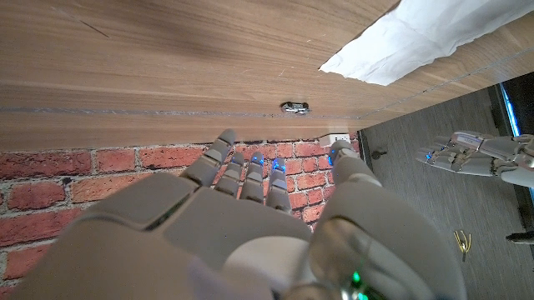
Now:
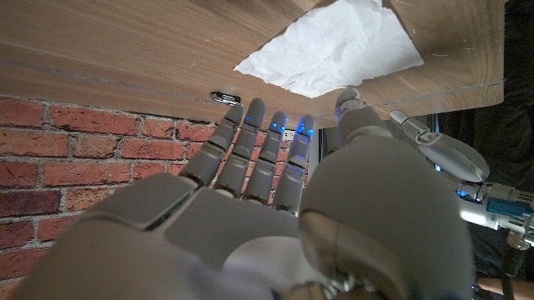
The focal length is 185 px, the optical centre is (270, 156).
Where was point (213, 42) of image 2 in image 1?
[313, 42]
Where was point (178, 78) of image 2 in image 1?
[258, 94]
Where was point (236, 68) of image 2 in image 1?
[321, 68]
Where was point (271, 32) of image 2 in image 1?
[379, 12]
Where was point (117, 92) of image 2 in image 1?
[197, 123]
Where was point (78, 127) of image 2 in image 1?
[160, 164]
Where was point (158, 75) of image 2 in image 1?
[242, 95]
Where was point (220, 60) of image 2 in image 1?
[310, 62]
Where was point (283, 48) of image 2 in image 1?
[384, 29]
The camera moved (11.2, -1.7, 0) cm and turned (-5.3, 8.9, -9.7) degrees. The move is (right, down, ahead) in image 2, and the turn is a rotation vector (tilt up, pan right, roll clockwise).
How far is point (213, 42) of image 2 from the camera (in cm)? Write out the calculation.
Same point in image 1: (313, 42)
Lens distortion: small, but non-square pixels can throw off triangulation
Depth ≈ 22.7 cm
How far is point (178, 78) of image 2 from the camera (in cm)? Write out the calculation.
Same point in image 1: (258, 94)
Lens distortion: small, but non-square pixels can throw off triangulation
Depth ≈ 33.2 cm
